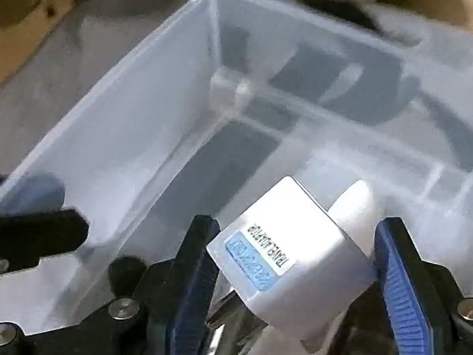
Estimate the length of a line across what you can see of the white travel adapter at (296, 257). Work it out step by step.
True size ≈ 2.9 cm
Endpoints: (246, 306), (335, 220)
Size in the image = √((335 - 246)² + (306 - 220)²) = 124 px
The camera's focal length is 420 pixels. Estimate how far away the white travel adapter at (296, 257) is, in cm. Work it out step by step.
Distance from the camera = focal length · true size / size in the image = 420 · 2.9 / 124 = 9.8 cm
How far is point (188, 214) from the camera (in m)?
0.20
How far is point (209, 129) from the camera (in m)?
0.24
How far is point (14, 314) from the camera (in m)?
0.16
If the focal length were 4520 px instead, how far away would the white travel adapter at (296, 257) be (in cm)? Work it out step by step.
Distance from the camera = focal length · true size / size in the image = 4520 · 2.9 / 124 = 105.7 cm
